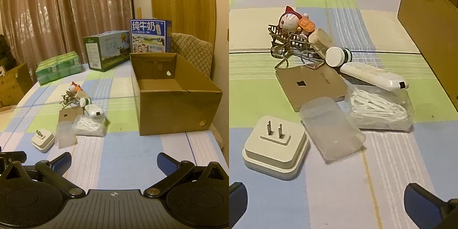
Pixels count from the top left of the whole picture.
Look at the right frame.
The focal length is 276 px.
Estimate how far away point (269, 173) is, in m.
0.29
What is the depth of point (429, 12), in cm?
44.2
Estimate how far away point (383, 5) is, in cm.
62.8
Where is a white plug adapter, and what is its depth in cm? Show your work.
Position in the image: (276, 150)
Edge pixels: (249, 136), (305, 155)
Apparent size = √((305 - 249)² + (155 - 136)²) = 59 px
True size ≈ 6.5 cm
Distance = focal length · true size / apparent size = 276 · 6.5 / 59 = 30.4 cm
